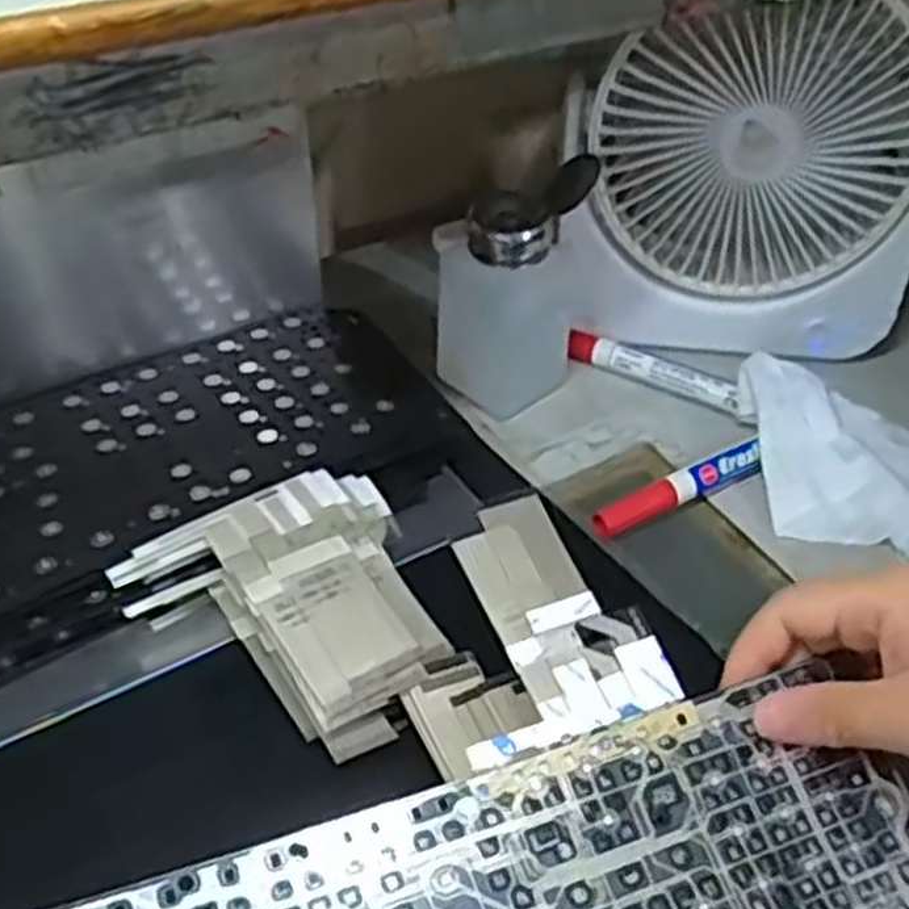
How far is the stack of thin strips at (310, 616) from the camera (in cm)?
42.4
